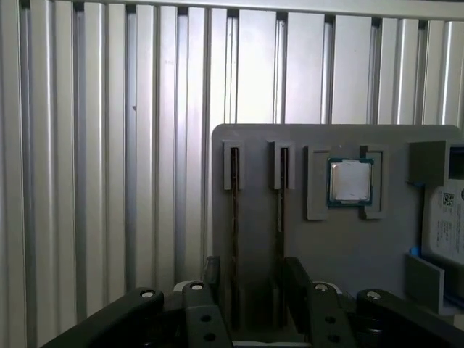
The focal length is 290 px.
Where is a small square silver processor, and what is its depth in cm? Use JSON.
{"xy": [350, 174], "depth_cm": 21.8}
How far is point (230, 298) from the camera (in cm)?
22.5
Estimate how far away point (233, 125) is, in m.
0.22
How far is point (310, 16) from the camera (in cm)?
22.8
